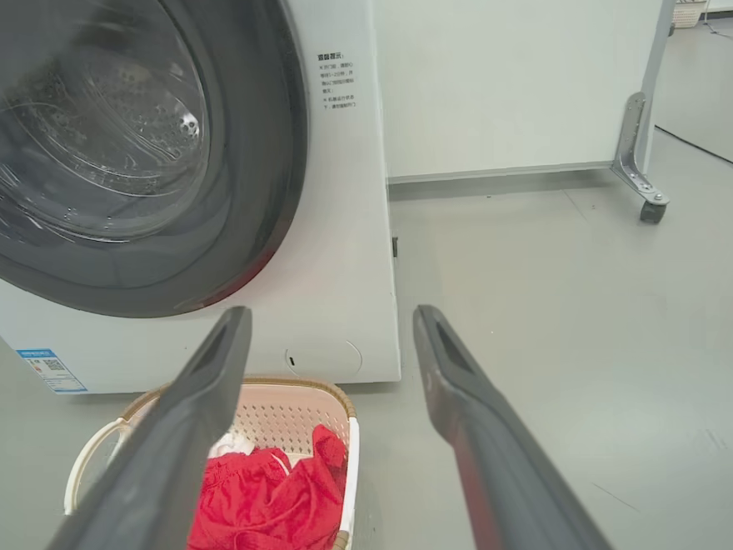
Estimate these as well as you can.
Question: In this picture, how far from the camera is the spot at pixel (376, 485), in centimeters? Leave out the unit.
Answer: 51.1

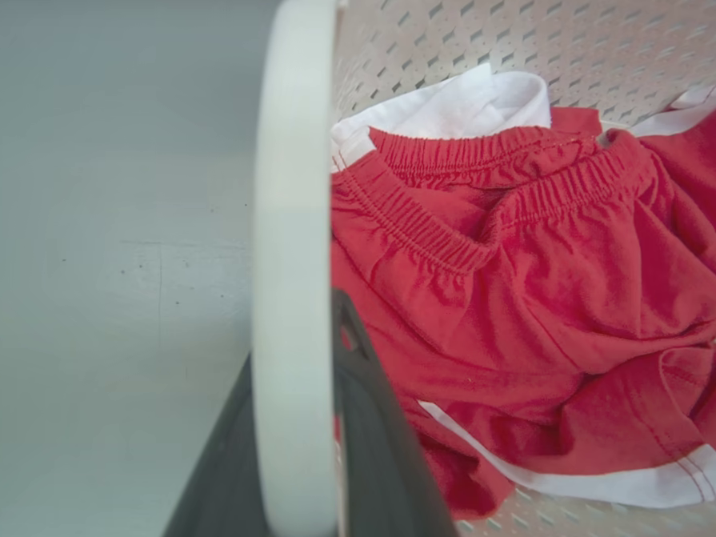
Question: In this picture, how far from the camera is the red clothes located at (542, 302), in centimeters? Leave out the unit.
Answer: 17.0

